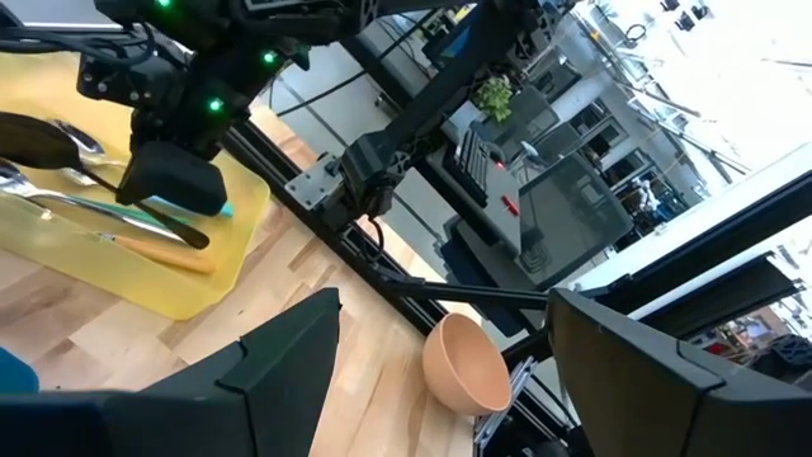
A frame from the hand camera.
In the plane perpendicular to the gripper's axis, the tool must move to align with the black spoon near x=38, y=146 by 30.9cm left and 0.9cm up.
